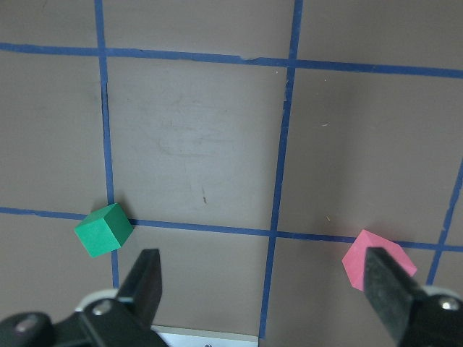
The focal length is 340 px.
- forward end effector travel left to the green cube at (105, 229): 10.9 inches.
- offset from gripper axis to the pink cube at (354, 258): Right by 5.7 inches, down by 5.6 inches.
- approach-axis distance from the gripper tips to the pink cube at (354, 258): 11.4 inches.
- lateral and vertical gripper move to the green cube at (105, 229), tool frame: Left by 7.7 inches, down by 3.8 inches.
